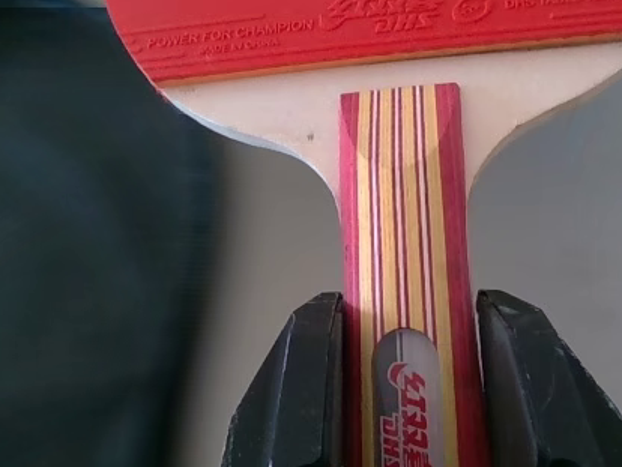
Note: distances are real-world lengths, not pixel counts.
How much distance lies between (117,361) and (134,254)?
0.112 feet

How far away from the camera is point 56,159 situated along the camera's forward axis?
8.68 inches

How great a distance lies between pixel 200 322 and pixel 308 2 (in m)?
0.100

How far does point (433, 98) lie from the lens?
119 mm

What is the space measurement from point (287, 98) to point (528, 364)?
0.075m

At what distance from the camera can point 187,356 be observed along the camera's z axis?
18.2 cm

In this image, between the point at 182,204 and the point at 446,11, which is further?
the point at 182,204

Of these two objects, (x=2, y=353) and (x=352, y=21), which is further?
(x=2, y=353)

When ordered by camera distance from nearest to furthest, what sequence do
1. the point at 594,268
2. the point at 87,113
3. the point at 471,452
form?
the point at 471,452 → the point at 594,268 → the point at 87,113

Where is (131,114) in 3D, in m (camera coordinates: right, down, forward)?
(-0.062, -0.041, 0.215)

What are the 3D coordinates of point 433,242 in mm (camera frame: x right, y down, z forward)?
(23, 2, 109)

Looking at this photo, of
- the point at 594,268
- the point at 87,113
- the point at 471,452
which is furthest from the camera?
the point at 87,113

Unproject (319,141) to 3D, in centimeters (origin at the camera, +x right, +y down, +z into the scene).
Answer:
(0.2, -1.9, 12.5)

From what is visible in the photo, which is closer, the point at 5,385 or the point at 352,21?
the point at 352,21

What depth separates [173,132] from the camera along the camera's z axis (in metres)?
0.207

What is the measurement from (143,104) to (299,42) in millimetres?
103

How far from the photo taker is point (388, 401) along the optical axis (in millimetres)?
102

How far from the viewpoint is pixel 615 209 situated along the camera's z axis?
0.514 feet

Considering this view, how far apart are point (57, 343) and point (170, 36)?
0.108 metres

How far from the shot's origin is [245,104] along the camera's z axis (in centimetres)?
13.1

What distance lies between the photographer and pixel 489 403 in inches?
3.96

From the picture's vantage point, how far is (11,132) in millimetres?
233
